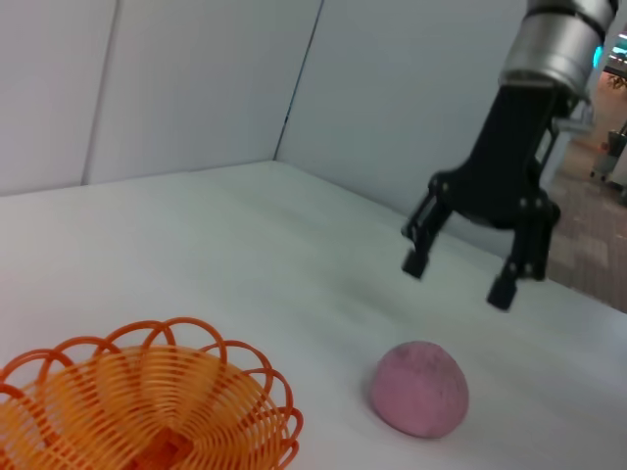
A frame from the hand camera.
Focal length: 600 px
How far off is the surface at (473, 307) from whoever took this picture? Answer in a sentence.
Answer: Measured from the camera, the surface at (473, 307) is 0.619 m away.
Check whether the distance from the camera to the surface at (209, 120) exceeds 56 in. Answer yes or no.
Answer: no
